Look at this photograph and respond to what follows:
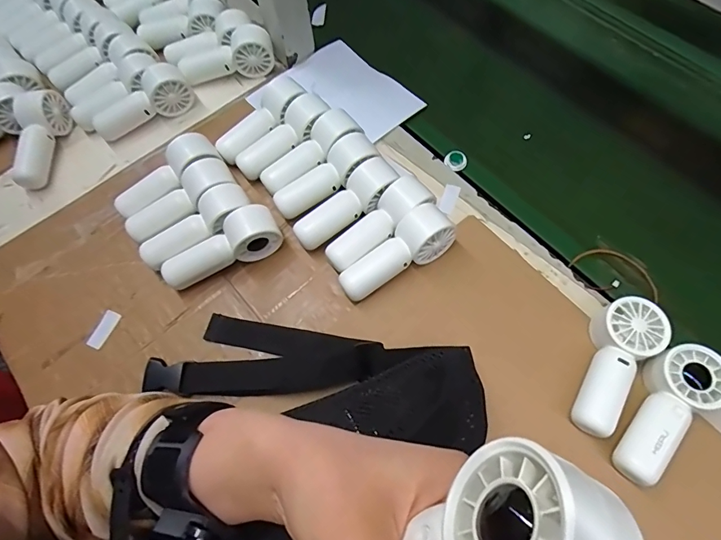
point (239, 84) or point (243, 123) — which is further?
point (239, 84)

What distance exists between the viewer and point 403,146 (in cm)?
45.5

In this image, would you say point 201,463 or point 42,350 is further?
point 42,350

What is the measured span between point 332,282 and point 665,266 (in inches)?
13.79

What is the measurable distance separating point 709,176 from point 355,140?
0.37 m

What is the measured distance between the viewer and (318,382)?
0.33 meters

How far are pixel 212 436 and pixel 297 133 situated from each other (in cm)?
30.4

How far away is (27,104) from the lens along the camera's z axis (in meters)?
0.46

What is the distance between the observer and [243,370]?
1.155ft

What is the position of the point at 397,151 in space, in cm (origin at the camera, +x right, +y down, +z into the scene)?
(4.0, -12.9, 45.0)

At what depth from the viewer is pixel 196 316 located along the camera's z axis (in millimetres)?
383

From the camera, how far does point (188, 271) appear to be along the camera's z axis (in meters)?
0.37

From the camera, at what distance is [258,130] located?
16.71 inches

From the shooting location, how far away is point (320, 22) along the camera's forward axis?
55.5 centimetres

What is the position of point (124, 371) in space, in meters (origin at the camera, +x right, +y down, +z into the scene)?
(-0.211, 0.091, 0.372)

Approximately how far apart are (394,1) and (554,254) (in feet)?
1.57

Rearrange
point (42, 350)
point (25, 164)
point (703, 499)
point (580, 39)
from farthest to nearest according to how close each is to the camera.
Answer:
point (580, 39) → point (25, 164) → point (42, 350) → point (703, 499)

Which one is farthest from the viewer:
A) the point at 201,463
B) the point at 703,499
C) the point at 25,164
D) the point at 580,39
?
the point at 580,39

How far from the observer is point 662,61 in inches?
19.39

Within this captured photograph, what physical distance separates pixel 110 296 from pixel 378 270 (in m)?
0.26

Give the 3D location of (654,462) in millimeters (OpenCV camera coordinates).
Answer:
(203, 133, 288)

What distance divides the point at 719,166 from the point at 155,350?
0.58m

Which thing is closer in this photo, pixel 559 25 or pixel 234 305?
pixel 234 305
